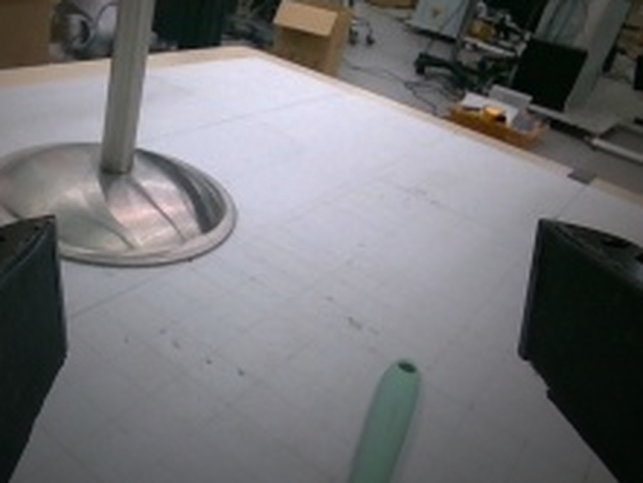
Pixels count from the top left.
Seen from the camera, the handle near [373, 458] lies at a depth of 24.0 centimetres.
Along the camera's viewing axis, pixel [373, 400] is 27.0 centimetres out.
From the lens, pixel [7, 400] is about 7.4 centimetres away.
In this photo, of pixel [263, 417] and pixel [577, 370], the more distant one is pixel [263, 417].
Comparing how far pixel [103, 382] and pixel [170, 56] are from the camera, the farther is pixel [170, 56].
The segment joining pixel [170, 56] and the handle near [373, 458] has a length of 52.5 centimetres.
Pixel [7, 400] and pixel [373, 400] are 21.0 centimetres apart.
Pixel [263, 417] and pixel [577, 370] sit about 16.5 centimetres from each other.
